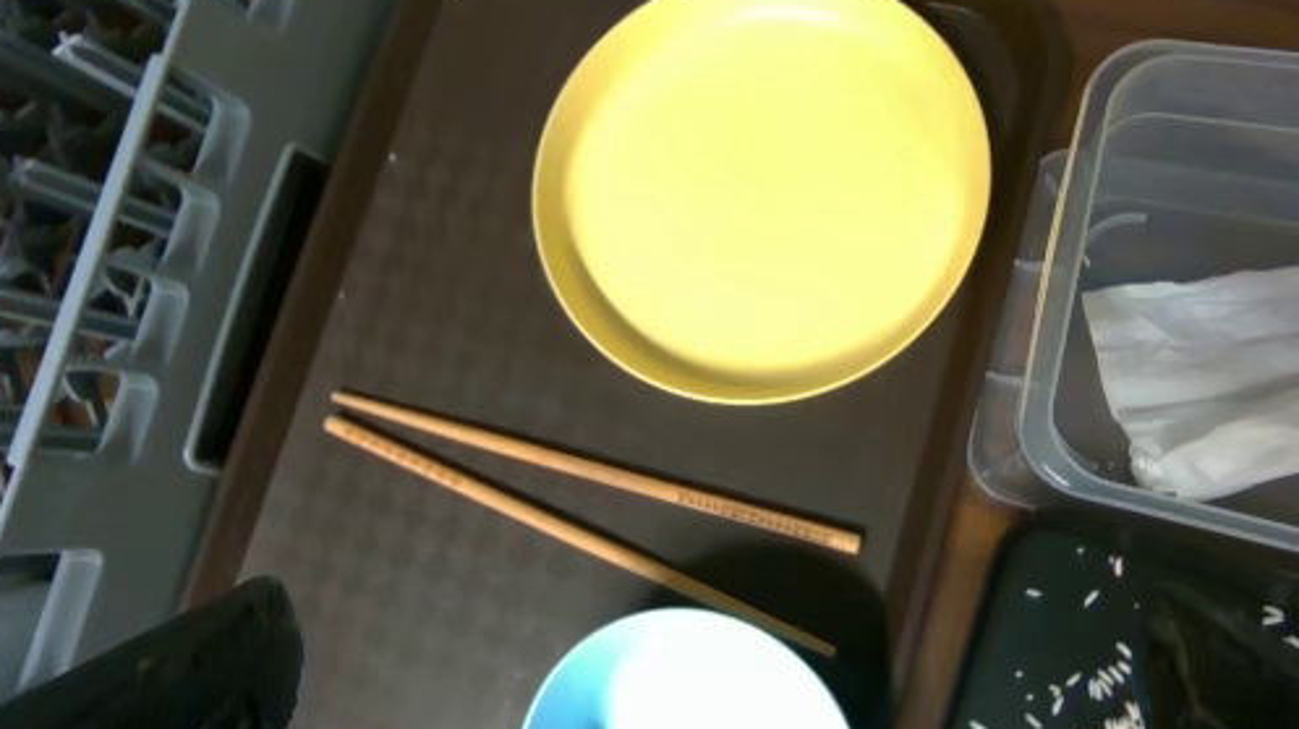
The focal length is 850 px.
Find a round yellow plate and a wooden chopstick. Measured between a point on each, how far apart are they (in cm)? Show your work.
Round yellow plate: at (761, 171), depth ≈ 36.1 cm
Wooden chopstick: at (680, 495), depth ≈ 34.5 cm
Difference across the image ≈ 13.9 cm
Depth difference = 36.1 - 34.5 = 1.6 cm
Straight-line distance = sqrt(difference across the image^2 + depth difference^2) = sqrt(13.9^2 + 1.6^2) = 14.0 cm
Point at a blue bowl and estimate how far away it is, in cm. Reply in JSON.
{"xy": [688, 725], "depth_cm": 32.1}
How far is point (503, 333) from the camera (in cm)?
37.4
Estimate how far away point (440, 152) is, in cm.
39.8
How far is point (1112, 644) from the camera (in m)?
0.304
